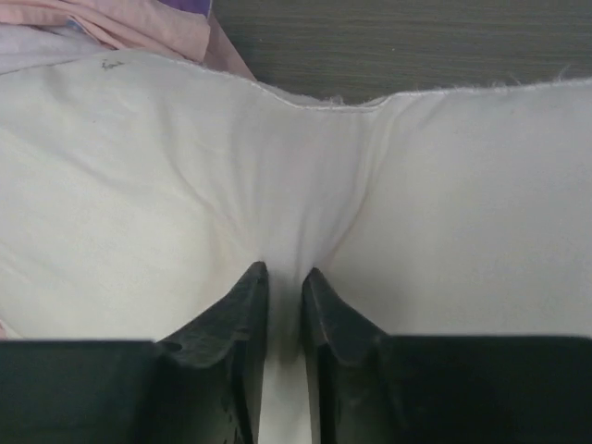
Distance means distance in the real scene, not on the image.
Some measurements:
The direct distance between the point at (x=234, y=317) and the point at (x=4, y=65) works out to 29.3 centimeters.
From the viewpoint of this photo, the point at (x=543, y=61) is 38.0 centimeters away.
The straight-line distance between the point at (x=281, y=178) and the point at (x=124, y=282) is 10.9 centimeters.
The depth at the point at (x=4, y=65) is 27.4 centimeters.
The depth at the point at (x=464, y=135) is 18.8 centimeters.
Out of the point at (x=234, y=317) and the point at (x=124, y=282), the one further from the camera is the point at (x=124, y=282).
